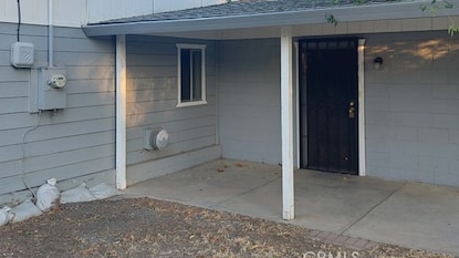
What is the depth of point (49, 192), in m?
5.566
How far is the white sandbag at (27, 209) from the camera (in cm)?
529.3
